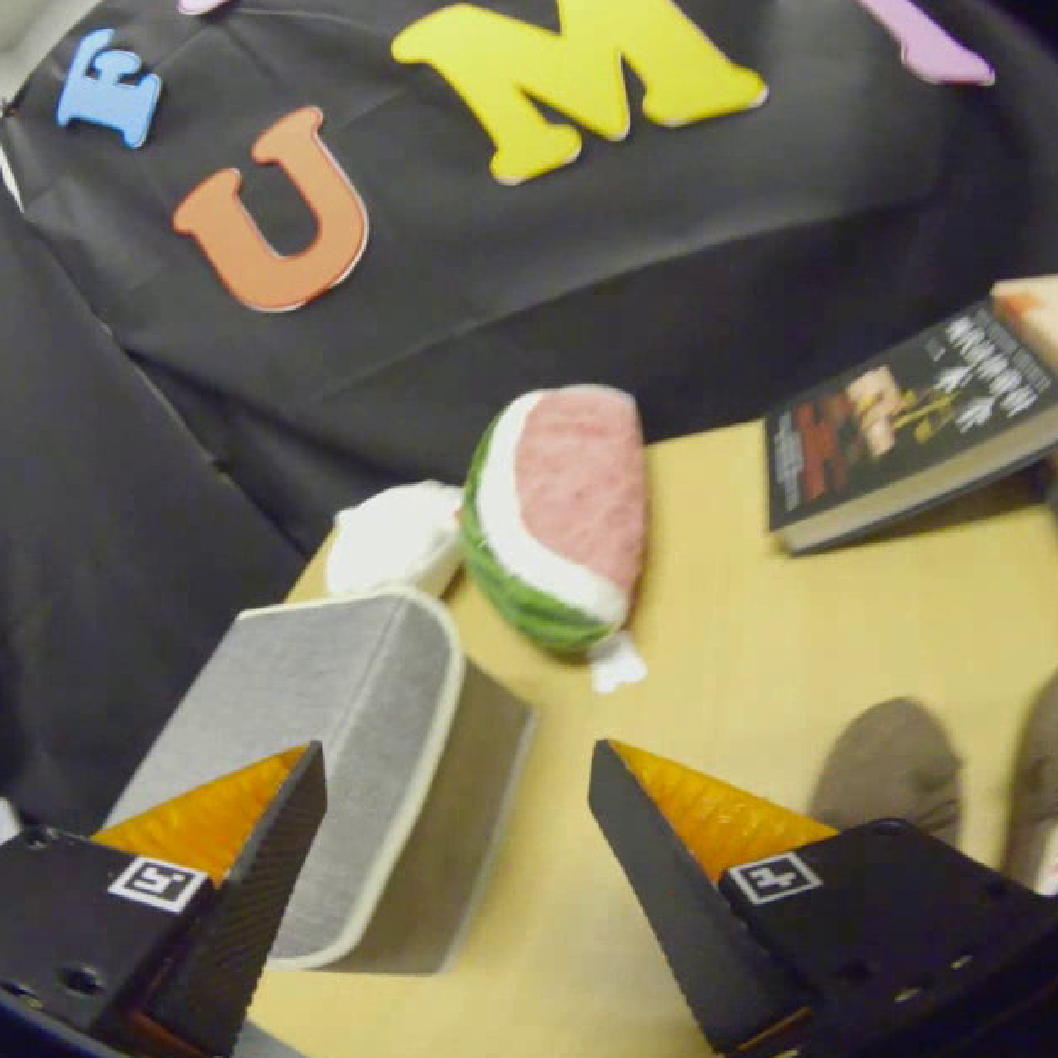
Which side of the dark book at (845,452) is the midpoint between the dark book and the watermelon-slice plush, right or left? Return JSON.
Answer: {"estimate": "left"}
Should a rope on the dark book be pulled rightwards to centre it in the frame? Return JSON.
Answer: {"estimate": "no"}
